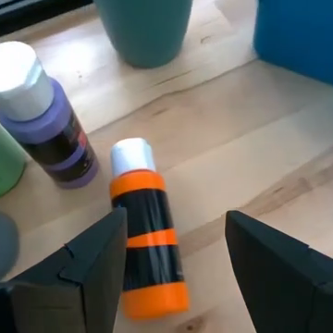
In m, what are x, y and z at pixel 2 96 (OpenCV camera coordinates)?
(-0.065, -0.028, 0.114)

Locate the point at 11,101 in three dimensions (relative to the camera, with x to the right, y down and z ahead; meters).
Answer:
(-0.063, -0.026, 0.117)

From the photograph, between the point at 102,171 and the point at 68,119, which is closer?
the point at 68,119

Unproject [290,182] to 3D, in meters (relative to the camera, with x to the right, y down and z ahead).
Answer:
(0.080, 0.011, 0.200)

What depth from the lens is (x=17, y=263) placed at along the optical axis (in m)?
0.18

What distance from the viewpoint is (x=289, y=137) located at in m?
0.21

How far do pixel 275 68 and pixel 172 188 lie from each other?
0.13 m

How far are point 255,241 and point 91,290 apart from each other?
4.6cm

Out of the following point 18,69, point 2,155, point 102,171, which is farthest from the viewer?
point 102,171

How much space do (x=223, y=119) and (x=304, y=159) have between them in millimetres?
61

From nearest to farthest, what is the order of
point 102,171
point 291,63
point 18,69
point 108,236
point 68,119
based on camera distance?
point 108,236
point 18,69
point 68,119
point 102,171
point 291,63

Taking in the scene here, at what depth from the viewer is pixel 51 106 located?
135 mm

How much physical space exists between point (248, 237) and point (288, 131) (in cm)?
14.9

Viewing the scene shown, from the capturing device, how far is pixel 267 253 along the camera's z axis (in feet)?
0.25

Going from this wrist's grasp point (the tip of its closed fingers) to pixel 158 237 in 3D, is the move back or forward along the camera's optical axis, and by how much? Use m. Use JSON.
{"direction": "forward", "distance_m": 0.044}

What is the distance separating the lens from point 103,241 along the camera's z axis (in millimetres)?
76

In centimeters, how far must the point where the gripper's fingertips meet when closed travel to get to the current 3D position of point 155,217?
5.0

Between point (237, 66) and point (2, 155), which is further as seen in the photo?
point (237, 66)

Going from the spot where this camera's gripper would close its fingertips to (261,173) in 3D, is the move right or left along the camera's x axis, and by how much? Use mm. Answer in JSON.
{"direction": "right", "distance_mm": 59}

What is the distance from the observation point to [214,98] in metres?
0.23

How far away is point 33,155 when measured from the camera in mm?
154

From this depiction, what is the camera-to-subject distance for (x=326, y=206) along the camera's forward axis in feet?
0.63

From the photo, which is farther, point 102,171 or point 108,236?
point 102,171

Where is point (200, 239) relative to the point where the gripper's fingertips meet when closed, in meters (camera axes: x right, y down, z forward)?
(0.017, 0.025, 0.075)

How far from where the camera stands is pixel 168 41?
0.22m

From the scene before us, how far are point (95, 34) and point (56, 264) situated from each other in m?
0.24
